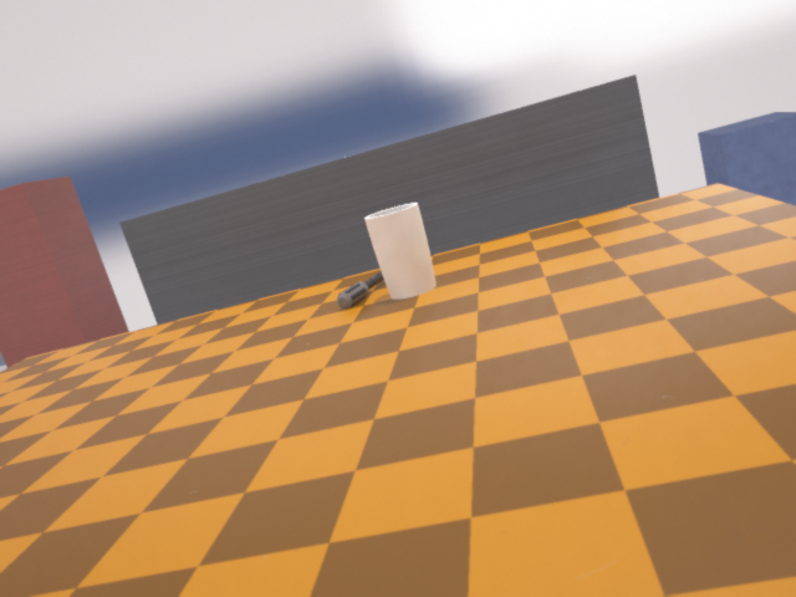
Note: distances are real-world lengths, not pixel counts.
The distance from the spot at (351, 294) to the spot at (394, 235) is 7.6 centimetres.
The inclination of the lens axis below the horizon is 13°.
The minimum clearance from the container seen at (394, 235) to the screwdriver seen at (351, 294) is 2.7 centimetres.
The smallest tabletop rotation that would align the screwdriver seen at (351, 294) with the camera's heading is 29°.
